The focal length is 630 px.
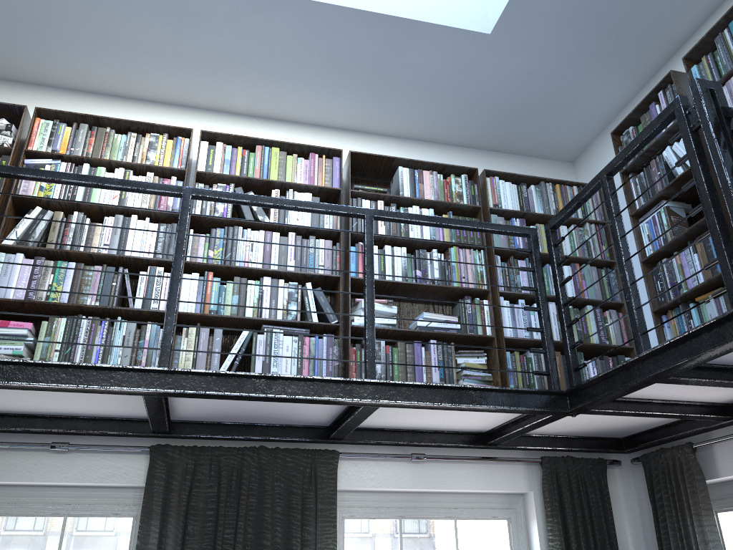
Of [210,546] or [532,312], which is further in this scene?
[532,312]

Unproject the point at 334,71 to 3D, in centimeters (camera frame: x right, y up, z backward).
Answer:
(-19, 108, -385)

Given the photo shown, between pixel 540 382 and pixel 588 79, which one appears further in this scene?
pixel 588 79

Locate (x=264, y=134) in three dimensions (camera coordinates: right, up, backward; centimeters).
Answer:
(-67, 76, -418)

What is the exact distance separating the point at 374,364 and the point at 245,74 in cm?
211

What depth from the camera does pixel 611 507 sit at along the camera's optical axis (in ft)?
11.6

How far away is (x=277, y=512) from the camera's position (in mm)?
3103

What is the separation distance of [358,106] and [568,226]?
1604mm

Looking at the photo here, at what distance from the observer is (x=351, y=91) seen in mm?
4017

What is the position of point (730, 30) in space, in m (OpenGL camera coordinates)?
(1.72, 1.03, -2.99)

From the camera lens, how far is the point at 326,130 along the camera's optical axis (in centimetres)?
432

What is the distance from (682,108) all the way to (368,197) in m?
1.96

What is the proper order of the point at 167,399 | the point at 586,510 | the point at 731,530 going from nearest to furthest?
the point at 167,399 → the point at 731,530 → the point at 586,510

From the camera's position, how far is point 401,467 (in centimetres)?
344

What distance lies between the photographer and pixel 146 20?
348cm

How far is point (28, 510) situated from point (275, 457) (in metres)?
1.18

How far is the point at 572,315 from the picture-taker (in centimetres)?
383

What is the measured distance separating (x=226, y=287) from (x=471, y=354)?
1402 mm

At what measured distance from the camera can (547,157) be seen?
4680 millimetres

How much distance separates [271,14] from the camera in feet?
11.3

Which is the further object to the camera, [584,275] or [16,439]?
[584,275]

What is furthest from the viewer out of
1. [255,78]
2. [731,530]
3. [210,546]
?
[255,78]

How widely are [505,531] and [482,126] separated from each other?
255 centimetres
